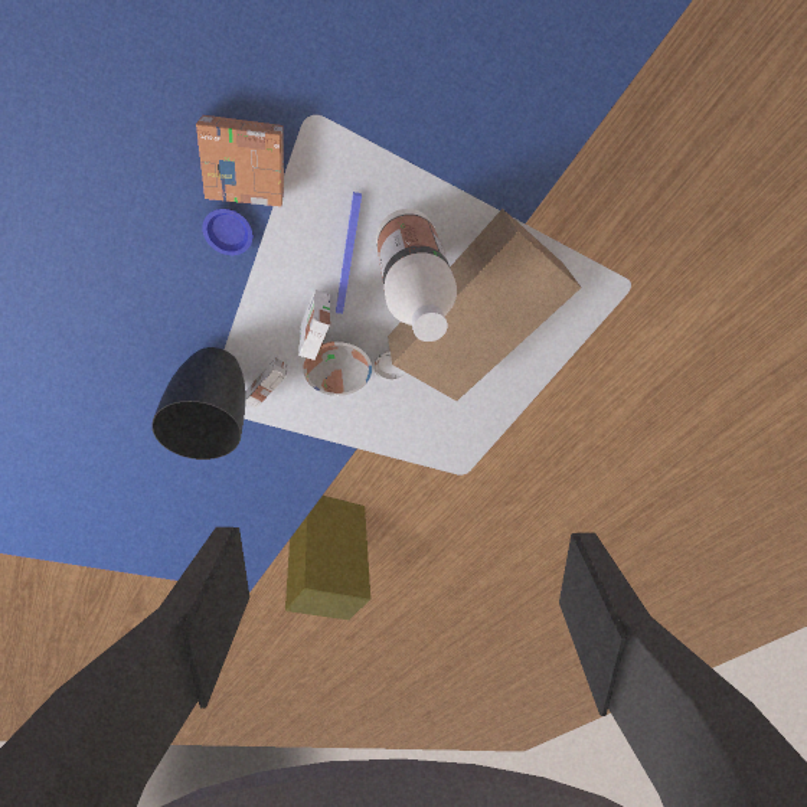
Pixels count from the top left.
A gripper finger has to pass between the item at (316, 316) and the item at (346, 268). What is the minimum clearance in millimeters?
9 mm
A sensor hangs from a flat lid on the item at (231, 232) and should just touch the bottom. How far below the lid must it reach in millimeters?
8 mm
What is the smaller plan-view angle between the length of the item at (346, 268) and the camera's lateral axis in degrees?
77 degrees
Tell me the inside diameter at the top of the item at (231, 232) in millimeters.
42 mm
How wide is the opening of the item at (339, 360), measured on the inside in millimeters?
79 mm
